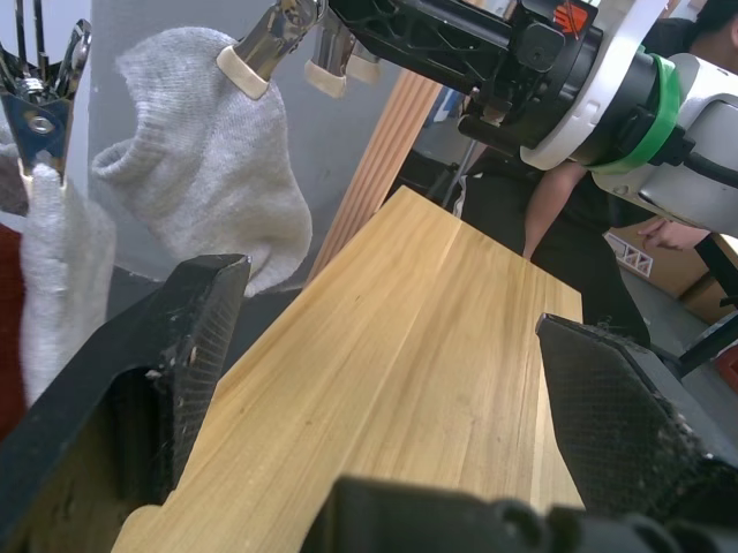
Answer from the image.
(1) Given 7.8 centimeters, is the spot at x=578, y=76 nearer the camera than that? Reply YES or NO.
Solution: NO
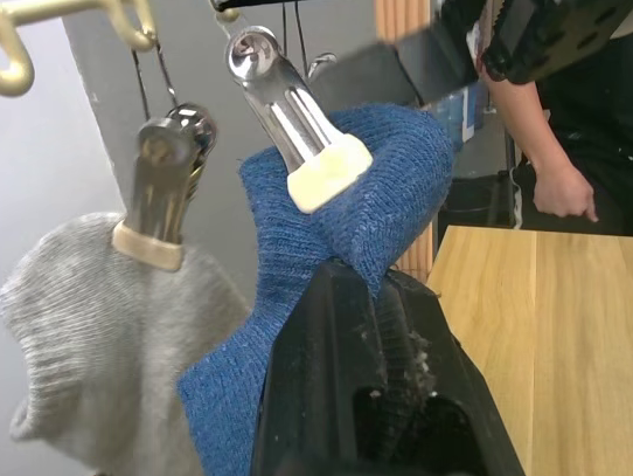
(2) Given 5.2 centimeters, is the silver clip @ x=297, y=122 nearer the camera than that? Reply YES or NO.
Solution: NO
